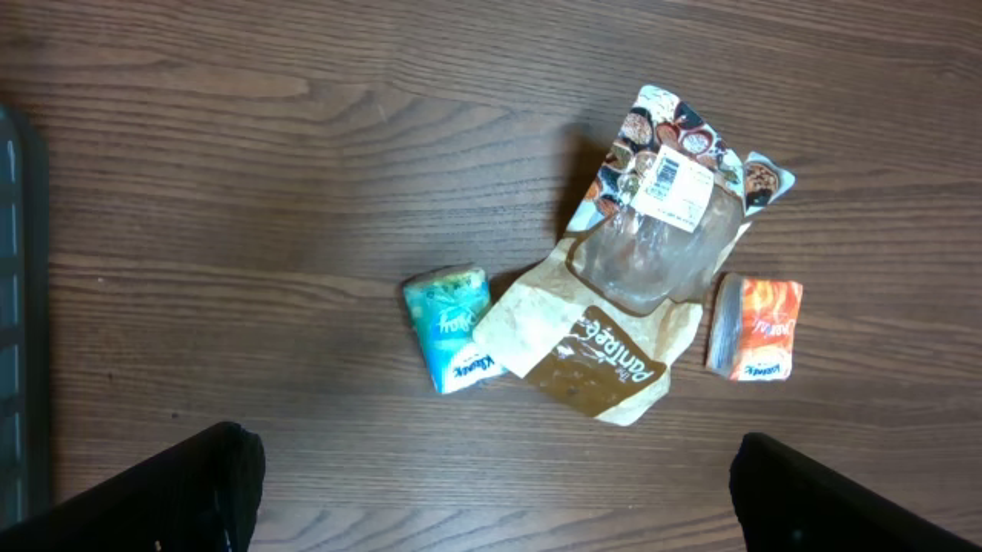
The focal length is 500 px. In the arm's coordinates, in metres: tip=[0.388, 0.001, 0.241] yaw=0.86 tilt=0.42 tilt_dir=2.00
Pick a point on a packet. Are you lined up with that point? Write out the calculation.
Packet: at (448, 296)
Where the gripper would land: (425, 306)
Error right in the image ≈ 0.015 m
Error up in the image ≈ 0.006 m
Image right, in the arm's axes = (cos(yaw), sin(yaw)) = (cos(0.86), sin(0.86)) = (0.652, 0.758)
Image up, in the arm's axes = (-sin(yaw), cos(yaw)) = (-0.758, 0.652)
Move = error right · image right + error up · image up = 0.015 · (0.652, 0.758) + 0.006 · (-0.758, 0.652) = (0.005, 0.015) m
Target = tip + move = (0.388, 0.001) + (0.005, 0.015) = (0.393, 0.016) m
Distance to move = √(0.005² + 0.015²) = 0.016 m
Lined up (within 0.02 m)? 0.016 < 0.02, so yes
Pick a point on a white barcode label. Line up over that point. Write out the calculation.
White barcode label: at (677, 183)
Where the gripper would land: (425, 306)
Error right in the image ≈ 0.144 m
Error up in the image ≈ 0.076 m
Image right, in the arm's axes = (cos(yaw), sin(yaw)) = (cos(0.86), sin(0.86)) = (0.652, 0.758)
Image up, in the arm's axes = (-sin(yaw), cos(yaw)) = (-0.758, 0.652)
Move = error right · image right + error up · image up = 0.144 · (0.652, 0.758) + 0.076 · (-0.758, 0.652) = (0.036, 0.159) m
Target = tip + move = (0.388, 0.001) + (0.036, 0.159) = (0.424, 0.160) m
Distance to move = √(0.036² + 0.159²) = 0.163 m
Already lined up (within 0.02 m)? 0.163 ≥ 0.02, so no
